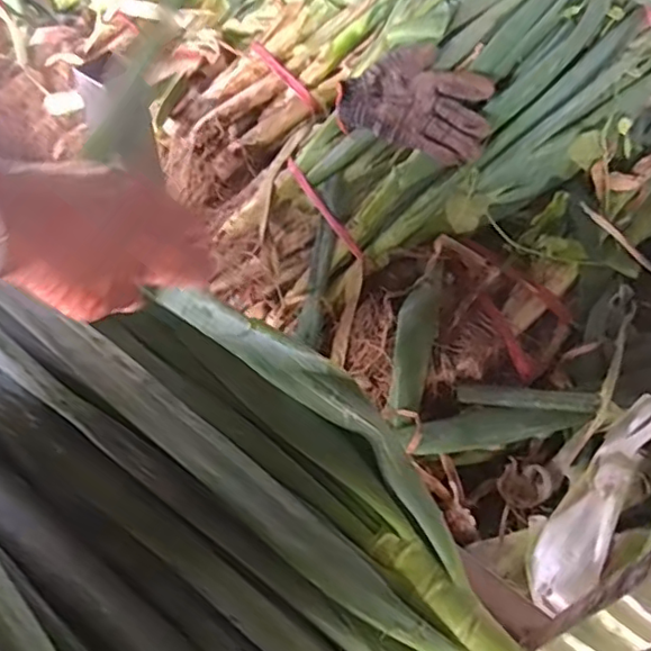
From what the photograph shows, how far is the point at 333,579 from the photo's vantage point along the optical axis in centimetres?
36.9

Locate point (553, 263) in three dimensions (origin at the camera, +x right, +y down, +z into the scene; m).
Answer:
(0.270, -0.073, 0.776)

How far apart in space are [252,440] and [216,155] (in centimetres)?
51.7

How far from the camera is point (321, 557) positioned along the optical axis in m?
0.369

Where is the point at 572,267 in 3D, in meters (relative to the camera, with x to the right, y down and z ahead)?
(0.294, -0.069, 0.779)

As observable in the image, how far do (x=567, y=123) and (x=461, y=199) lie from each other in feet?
0.493

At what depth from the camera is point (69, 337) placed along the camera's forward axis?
392mm

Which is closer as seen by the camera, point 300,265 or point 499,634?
point 499,634

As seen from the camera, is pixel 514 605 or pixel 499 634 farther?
pixel 514 605

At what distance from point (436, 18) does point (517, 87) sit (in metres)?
0.124

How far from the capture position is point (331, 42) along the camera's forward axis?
868 millimetres

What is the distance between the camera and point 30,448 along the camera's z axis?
37.9cm

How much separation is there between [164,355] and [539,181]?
1.773ft

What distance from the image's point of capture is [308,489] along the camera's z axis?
0.411 meters

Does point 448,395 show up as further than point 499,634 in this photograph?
Yes

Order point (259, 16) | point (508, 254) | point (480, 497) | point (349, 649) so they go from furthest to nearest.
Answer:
point (259, 16) > point (508, 254) > point (480, 497) > point (349, 649)

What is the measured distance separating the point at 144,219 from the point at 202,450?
5.61 inches

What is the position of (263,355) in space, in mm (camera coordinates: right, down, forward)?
(-39, 19, 408)

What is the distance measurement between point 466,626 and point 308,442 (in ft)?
0.471

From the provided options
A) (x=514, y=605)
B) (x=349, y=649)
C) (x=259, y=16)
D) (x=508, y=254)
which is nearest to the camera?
(x=349, y=649)

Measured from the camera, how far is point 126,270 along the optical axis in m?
0.302

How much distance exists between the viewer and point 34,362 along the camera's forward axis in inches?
15.07

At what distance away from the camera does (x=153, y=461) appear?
1.216ft
